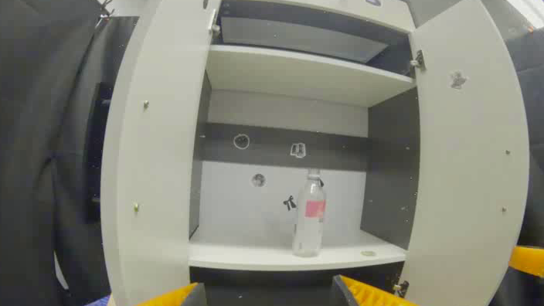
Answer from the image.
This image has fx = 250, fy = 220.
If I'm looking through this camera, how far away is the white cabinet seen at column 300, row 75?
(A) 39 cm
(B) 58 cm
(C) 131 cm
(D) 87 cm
(B)
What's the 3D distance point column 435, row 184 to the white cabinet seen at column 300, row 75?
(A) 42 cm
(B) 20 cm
(A)
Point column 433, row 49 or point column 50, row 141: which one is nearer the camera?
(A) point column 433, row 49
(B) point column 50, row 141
(A)
